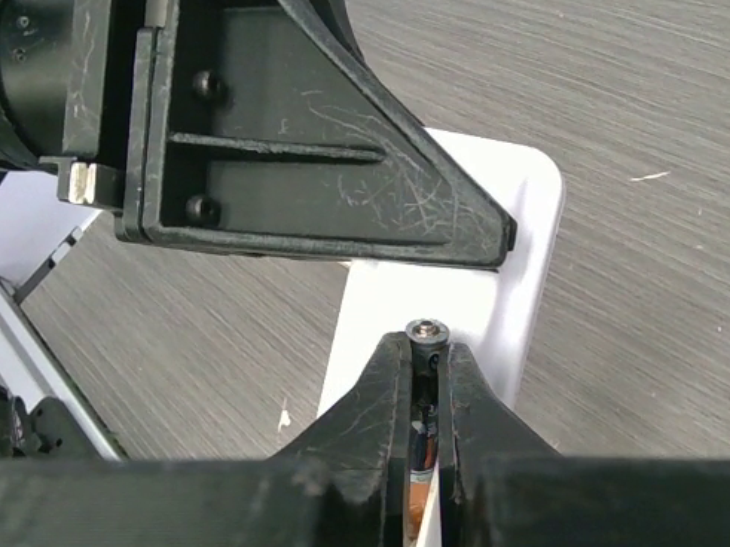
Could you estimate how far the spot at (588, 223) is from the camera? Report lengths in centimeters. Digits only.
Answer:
41
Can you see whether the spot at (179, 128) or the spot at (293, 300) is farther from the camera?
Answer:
spot at (293, 300)
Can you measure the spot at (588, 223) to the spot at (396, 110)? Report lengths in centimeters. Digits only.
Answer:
29
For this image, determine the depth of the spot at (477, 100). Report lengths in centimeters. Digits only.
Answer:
50
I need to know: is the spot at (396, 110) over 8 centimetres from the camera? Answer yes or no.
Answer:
yes
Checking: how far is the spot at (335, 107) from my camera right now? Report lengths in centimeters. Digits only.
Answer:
15
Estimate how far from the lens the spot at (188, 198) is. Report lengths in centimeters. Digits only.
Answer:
16
